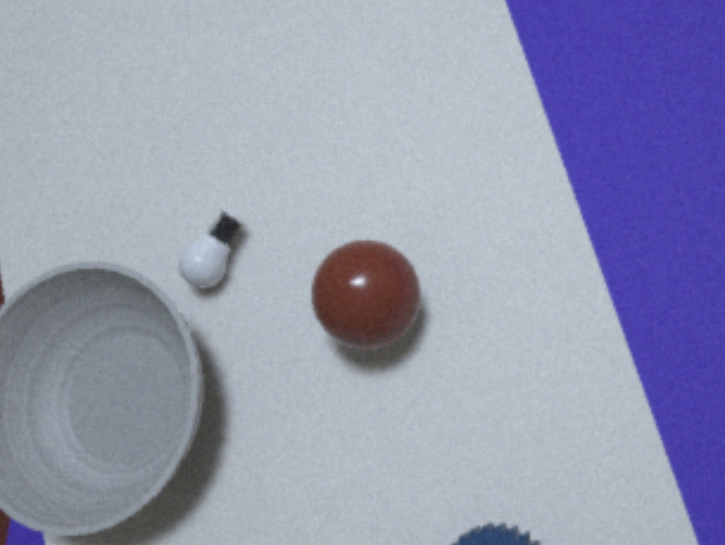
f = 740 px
distance camera to the ball at (367, 293) ... 27.0 cm
farther object (the bowl at (82, 398) | the point at (671, 496)) ... the bowl at (82, 398)
estimated 3D distance, the point at (543, 203) to the bowl at (82, 398) ... 22.1 cm
lens-to-point at (281, 484) distance ... 30.9 cm
further back: the point at (657, 372) or the point at (108, 427) ... the point at (108, 427)
camera-to-point at (407, 536) distance ... 28.6 cm
the bulb at (210, 253) ↔ the ball at (367, 293) distance ... 8.8 cm
range to the bulb at (210, 253) ... 32.6 cm
